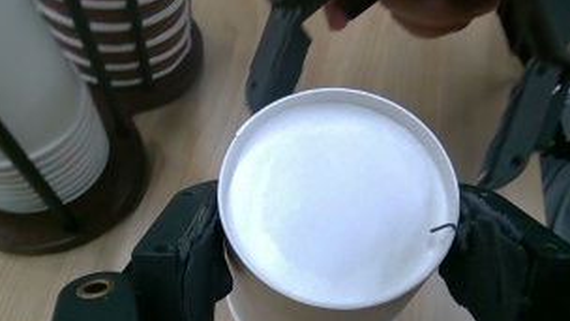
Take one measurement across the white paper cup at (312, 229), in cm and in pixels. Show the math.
Physical size ≈ 4.8 cm
Edge pixels: (225, 229), (452, 229)
Apparent size = 452 - 225 = 227 px
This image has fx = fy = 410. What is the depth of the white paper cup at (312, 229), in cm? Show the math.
Depth = focal length * physical size / apparent size = 410 * 4.8 / 227 = 8.7 cm
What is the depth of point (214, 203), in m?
0.090
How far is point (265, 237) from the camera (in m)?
0.083
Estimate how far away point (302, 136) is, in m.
0.092
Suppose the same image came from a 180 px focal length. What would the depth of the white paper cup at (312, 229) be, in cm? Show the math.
Depth = focal length * physical size / apparent size = 180 * 4.8 / 227 = 3.8 cm
